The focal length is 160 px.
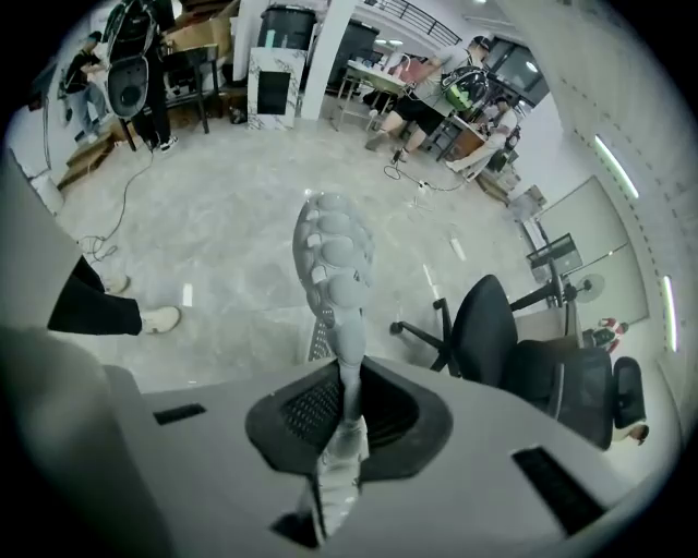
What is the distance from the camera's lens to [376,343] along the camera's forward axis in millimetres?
820

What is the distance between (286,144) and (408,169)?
53.15 inches

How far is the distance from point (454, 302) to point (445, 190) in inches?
61.48

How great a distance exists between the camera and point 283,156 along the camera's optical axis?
111.2 cm

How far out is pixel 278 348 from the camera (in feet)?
2.181

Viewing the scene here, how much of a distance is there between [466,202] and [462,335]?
2314 mm

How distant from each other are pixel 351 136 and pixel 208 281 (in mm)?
2043

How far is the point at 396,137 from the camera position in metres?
2.046

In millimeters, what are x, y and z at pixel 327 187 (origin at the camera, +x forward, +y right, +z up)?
(1121, -190, 661)

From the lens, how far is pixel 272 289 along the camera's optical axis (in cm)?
74.9

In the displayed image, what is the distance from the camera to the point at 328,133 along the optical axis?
1474mm

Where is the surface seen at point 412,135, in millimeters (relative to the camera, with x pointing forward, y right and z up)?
(1474, 677, 1621)

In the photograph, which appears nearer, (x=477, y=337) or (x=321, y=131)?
(x=477, y=337)

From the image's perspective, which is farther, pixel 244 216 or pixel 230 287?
pixel 244 216

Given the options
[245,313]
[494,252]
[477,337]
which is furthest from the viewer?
[494,252]

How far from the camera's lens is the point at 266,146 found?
1105 millimetres

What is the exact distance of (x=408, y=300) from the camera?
3.239ft

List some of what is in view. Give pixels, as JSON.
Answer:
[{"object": "black office chair", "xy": [524, 350]}]
